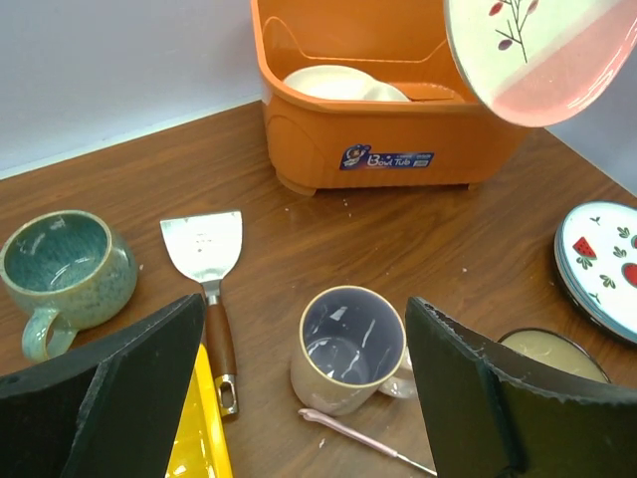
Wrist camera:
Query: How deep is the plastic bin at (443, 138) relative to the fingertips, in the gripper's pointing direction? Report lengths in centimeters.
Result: approx. 31.8 cm
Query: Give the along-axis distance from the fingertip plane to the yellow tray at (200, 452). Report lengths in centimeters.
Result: approx. 0.9 cm
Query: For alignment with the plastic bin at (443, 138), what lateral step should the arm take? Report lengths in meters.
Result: 0.152 m right
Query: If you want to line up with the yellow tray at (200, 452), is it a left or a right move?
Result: left
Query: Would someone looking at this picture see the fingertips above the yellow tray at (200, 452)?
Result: yes
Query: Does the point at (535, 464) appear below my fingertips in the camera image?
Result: yes
